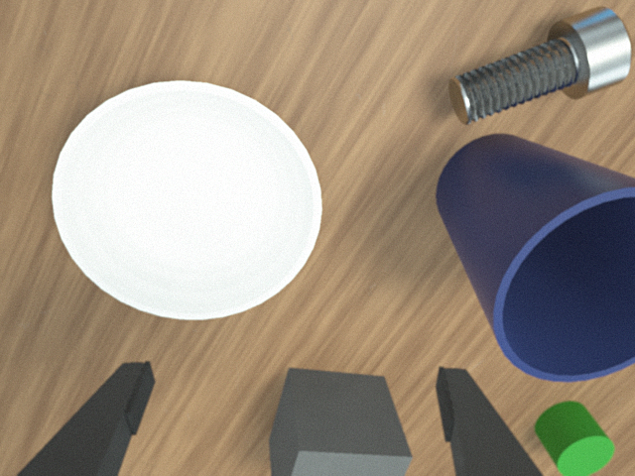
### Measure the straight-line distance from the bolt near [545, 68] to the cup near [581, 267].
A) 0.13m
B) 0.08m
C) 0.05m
B) 0.08m

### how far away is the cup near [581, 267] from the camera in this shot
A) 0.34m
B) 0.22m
B) 0.22m

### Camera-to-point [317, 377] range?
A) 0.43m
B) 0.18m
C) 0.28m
C) 0.28m

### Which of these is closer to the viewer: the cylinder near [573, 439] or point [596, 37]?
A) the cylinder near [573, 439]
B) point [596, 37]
B) point [596, 37]

